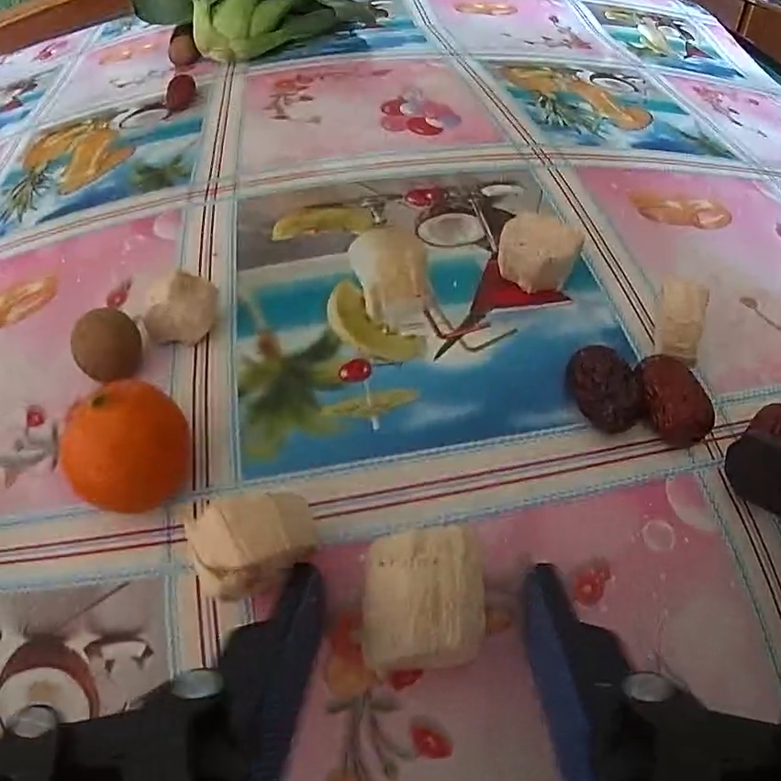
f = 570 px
Ranking the objects by how close they appear to the image's bottom edge, closest first, does the pale banana chunk rank above the brown round fruit seen at (107, 346)?
(a) yes
(b) no
a
Would a line sliding down from the top of the photo reach the brown round fruit seen at (107, 346) before the pale banana chunk?
(a) yes
(b) no
a
Which side of the pale banana chunk, left or right as the camera sees it, would you poke so that it slides farther from the brown round fruit seen at (107, 346)?
(a) left
(b) right
a
To make the brown round fruit seen at (107, 346)'s bounding box enclose the pale banana chunk as well, do you extend it on the left or right side?
(a) right
(b) left
a
